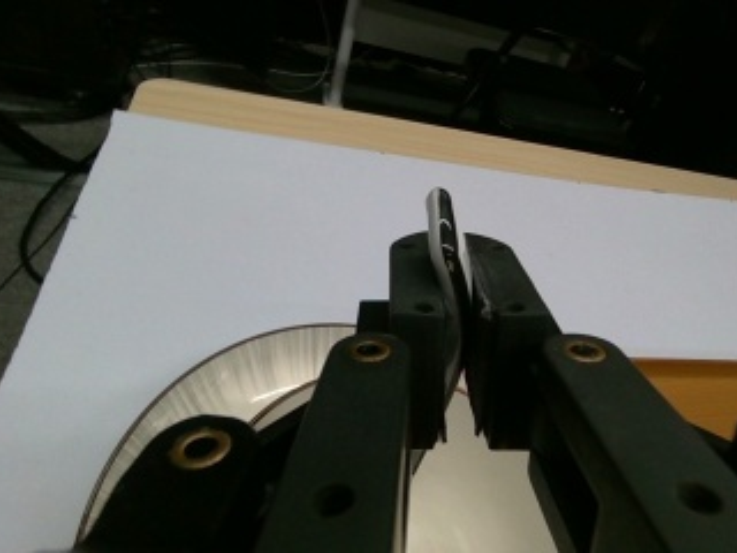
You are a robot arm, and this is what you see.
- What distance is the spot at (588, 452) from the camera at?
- It's roughly 2.3 inches from the lens.
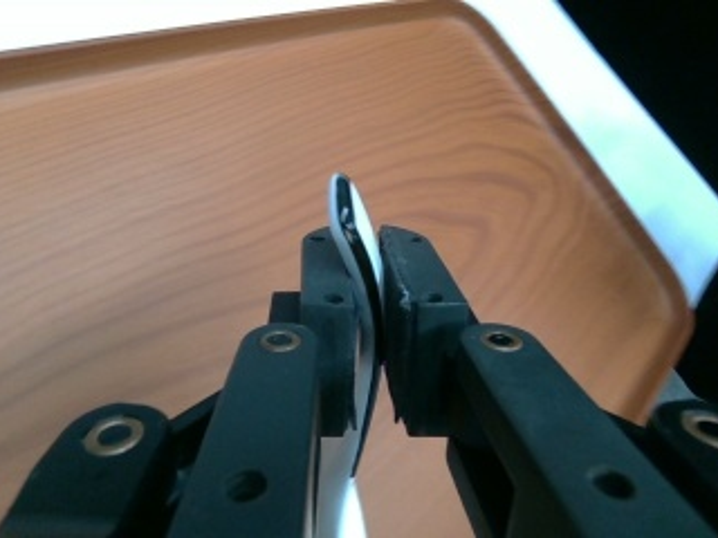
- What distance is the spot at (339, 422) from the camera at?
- It's roughly 3.3 inches from the lens.
